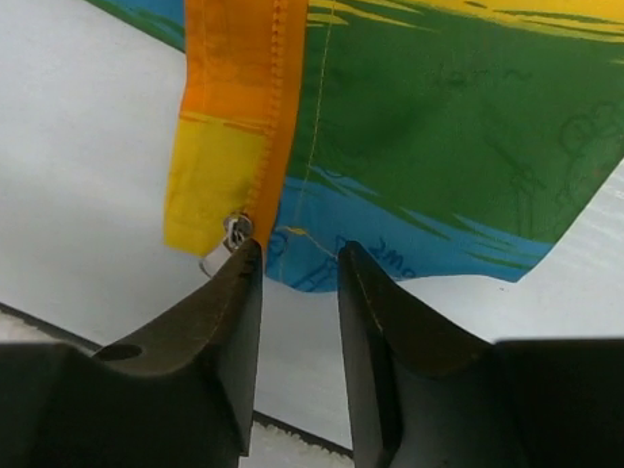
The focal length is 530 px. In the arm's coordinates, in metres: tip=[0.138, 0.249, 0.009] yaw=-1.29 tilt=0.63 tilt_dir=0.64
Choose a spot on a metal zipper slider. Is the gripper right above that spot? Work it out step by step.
Metal zipper slider: pixel (238, 229)
Where the gripper would land: (310, 234)
Gap right in the image ~ -0.026 m
Gap up in the image ~ -0.002 m
Image right, in the arm's axes = (cos(yaw), sin(yaw)) = (cos(-1.29), sin(-1.29)) = (0.277, -0.961)
Image up, in the arm's axes = (-sin(yaw), cos(yaw)) = (0.961, 0.277)
Move = gap right * image right + gap up * image up = -0.026 * (0.277, -0.961) + (-0.002) * (0.961, 0.277) = (-0.009, 0.024) m
New position = tip + move = (0.138, 0.249) + (-0.009, 0.024) = (0.129, 0.273) m
Distance to move = sqrt((-0.009)**2 + 0.024**2) = 0.026 m
Lined up (within 0.02 m)? 0.026 >= 0.02, so no
